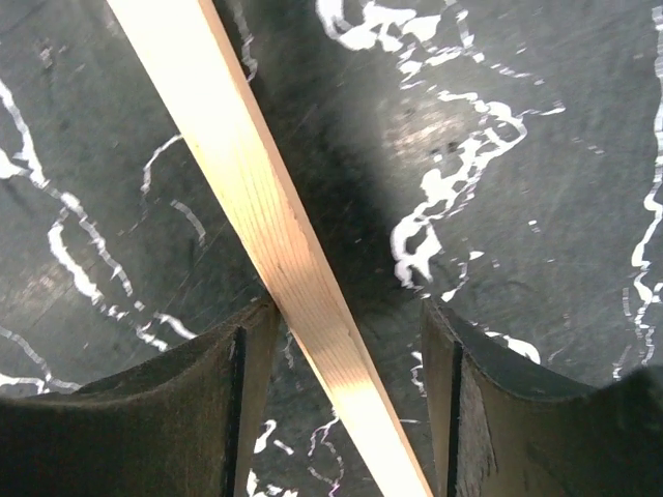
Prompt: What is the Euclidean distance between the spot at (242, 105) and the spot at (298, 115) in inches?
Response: 0.7 in

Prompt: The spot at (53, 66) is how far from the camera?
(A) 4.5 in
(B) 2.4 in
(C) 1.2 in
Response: A

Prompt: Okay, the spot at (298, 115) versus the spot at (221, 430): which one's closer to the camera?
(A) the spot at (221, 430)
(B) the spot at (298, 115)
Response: A

